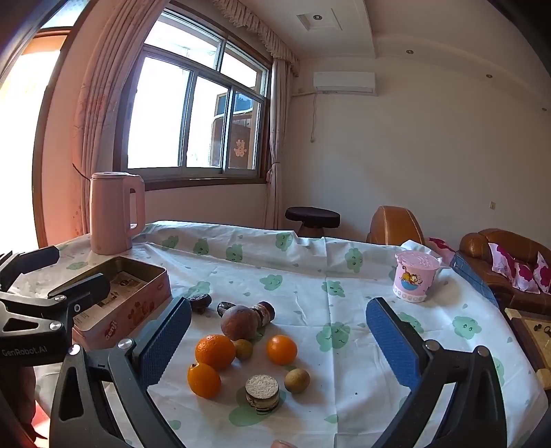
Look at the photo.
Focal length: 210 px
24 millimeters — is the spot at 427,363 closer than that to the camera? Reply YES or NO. NO
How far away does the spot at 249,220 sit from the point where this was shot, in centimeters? 236.3 centimeters
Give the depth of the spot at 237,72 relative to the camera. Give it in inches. 70.7 inches
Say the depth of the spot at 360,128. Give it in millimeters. 2171 millimeters
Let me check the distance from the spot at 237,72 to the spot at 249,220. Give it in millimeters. 1734 millimeters
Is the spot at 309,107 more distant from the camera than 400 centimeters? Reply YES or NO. NO
